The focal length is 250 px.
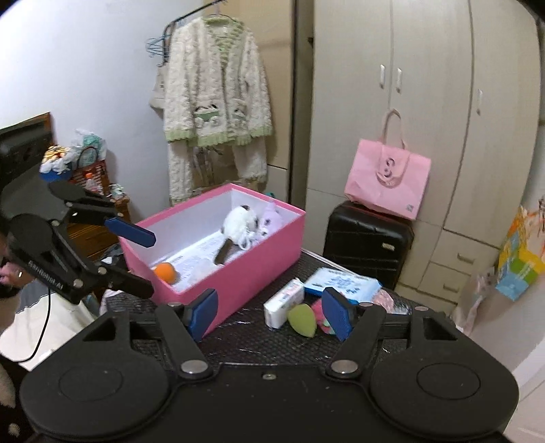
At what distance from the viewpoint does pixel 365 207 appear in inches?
41.21

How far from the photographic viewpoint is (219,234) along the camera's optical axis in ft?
1.94

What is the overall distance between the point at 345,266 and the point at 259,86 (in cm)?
96.3

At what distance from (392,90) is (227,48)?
77.1cm

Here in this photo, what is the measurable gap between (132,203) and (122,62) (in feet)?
3.15

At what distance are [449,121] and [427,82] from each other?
17.8 centimetres

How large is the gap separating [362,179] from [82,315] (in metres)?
1.20

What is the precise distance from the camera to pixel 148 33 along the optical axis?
3.537 ft

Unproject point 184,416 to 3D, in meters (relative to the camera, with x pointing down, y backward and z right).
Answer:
(0.036, -0.040, -0.017)

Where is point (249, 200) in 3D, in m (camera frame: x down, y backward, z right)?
(-0.079, -0.558, -0.041)

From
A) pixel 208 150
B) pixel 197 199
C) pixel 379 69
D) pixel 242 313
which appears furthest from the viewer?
pixel 208 150

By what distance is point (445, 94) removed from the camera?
0.71m

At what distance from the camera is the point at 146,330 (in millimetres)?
80

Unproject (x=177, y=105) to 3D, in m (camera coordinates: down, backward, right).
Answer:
(-0.553, -0.929, -0.382)

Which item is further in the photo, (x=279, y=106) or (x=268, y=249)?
(x=279, y=106)

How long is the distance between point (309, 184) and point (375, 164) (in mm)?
392

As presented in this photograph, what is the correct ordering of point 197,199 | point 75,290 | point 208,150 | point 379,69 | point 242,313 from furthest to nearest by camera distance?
point 208,150 > point 379,69 > point 197,199 > point 242,313 > point 75,290

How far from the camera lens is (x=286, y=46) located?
3.456ft

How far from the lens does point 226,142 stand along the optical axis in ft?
3.89

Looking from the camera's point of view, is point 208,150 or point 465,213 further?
point 208,150

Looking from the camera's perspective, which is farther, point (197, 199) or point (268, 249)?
point (197, 199)

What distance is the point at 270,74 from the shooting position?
1.18 meters

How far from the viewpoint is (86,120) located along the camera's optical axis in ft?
3.58
